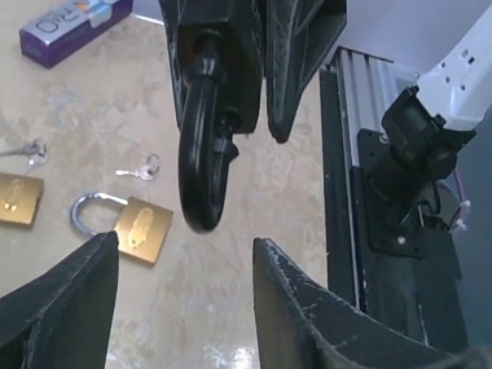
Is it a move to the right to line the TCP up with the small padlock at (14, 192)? No.
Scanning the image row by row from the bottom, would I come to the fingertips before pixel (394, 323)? No.
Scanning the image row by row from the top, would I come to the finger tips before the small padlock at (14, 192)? No.
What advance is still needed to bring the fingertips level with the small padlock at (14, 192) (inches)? 9.3 inches ahead.
